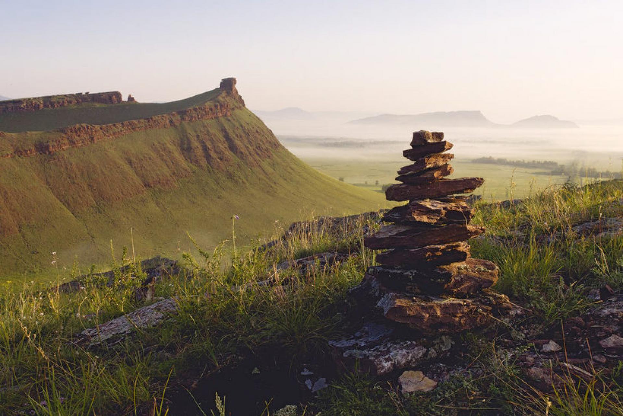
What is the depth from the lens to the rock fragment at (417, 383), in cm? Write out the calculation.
Edges: (399, 385), (437, 382)
Real span parallel to the image plane ~ 35.7 cm
Span in the image = sqrt((437 - 399)**2 + (385 - 382)**2) = 38 px
Focal length ~ 380 px
Depth = focal length * real span / span in the image = 380 * 35.7 / 38 = 357.0 cm
